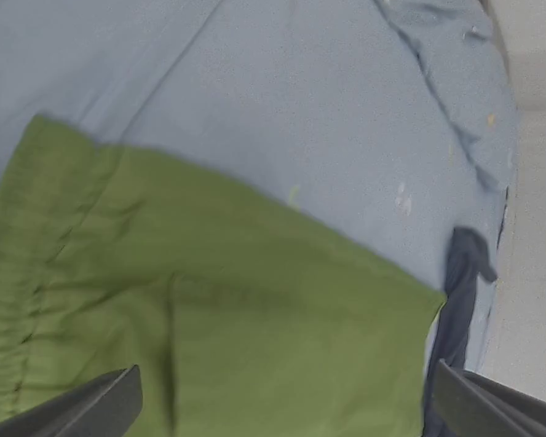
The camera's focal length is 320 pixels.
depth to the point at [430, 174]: 45.0 cm
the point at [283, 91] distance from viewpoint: 24.0 cm
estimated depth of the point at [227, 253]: 18.7 cm
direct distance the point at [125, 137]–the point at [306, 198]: 14.8 cm
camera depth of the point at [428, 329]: 42.0 cm
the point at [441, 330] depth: 48.0 cm
